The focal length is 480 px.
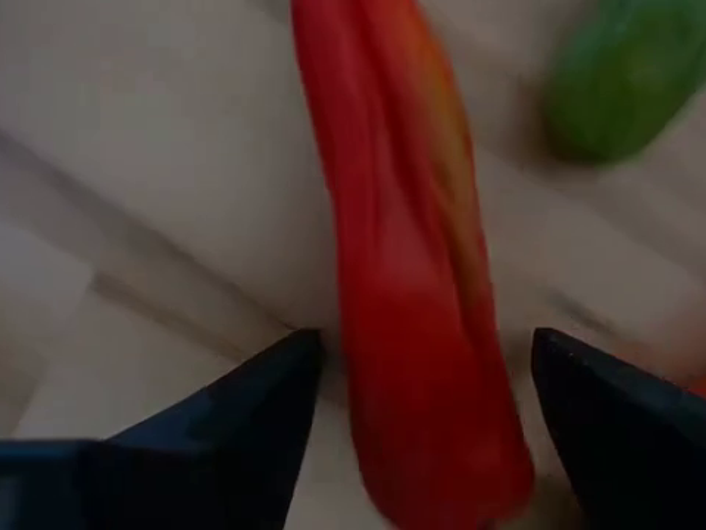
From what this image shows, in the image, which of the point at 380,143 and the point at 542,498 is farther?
the point at 542,498

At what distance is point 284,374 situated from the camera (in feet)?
0.27

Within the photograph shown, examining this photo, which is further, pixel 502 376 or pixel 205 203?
pixel 205 203

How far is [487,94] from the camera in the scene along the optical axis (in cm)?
10.4

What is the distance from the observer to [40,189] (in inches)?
4.26

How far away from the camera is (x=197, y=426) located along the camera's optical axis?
6.3cm

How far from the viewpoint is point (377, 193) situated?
0.08m

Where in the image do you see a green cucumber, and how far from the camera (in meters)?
(642, 66), 0.085 meters

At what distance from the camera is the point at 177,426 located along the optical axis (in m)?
0.06

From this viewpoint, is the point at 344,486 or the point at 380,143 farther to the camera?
the point at 344,486

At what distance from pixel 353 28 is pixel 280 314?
0.202 ft

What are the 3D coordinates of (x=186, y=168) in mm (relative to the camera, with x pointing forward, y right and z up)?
(107, -36, 21)

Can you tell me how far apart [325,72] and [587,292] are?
77mm

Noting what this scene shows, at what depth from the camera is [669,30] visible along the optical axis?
0.08 meters

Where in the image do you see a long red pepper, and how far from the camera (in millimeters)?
[412,295], 80 millimeters

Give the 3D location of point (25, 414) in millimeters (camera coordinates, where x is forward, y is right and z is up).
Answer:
(113, -75, -34)

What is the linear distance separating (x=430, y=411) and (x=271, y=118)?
0.07 m

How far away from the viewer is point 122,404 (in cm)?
11.3

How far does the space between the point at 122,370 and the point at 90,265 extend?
0.97 inches
